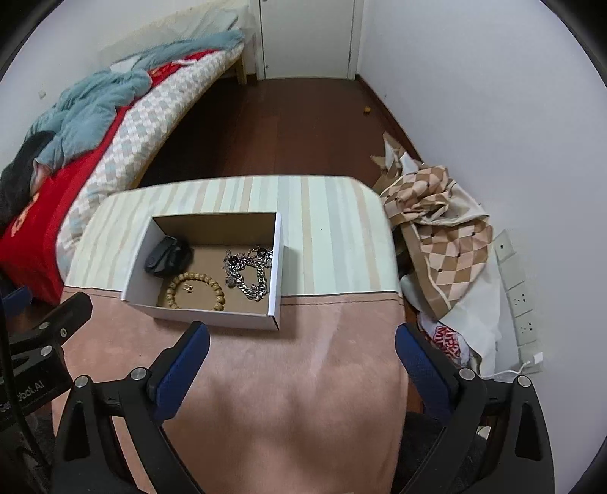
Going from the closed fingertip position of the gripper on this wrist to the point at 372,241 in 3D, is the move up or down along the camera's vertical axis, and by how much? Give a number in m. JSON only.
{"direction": "up", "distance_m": 0.060}

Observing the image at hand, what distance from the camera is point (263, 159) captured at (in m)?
1.082

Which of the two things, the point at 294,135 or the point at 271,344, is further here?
the point at 294,135

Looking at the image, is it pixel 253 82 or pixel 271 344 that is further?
pixel 253 82

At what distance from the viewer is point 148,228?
0.838 feet

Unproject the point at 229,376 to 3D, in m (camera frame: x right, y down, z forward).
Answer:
(-0.084, 0.136, 0.238)

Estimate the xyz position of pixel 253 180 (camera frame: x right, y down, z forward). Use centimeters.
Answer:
(-8.4, -13.4, 38.3)

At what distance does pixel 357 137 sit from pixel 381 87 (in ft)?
2.030

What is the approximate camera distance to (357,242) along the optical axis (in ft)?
1.055

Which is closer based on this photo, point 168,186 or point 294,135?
point 168,186

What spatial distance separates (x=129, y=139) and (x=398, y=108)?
4.632ft

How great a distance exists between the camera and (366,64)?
1.433m

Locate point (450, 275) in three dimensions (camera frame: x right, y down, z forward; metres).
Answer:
(0.420, 0.048, 0.566)

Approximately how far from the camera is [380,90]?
132.8 cm

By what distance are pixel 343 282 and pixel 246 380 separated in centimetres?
16.9

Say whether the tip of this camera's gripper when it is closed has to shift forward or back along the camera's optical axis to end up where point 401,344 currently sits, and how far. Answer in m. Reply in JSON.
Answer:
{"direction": "back", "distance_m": 0.027}

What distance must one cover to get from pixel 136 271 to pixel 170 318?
2.80 inches

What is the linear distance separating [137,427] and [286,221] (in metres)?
0.319

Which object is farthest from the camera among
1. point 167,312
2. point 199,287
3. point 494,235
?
point 494,235

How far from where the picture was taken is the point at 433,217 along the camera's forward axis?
2.020ft

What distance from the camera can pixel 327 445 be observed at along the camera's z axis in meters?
0.199

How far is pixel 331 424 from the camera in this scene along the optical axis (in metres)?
0.213

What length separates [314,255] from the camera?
12.39 inches

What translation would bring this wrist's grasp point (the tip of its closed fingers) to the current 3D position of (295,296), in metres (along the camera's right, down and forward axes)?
(-0.009, 0.011, 0.158)

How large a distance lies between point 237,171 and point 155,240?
0.869m

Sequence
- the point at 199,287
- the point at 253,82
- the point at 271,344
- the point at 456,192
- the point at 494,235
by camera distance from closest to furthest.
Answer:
the point at 271,344
the point at 199,287
the point at 494,235
the point at 456,192
the point at 253,82

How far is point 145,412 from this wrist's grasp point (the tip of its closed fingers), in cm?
9.6
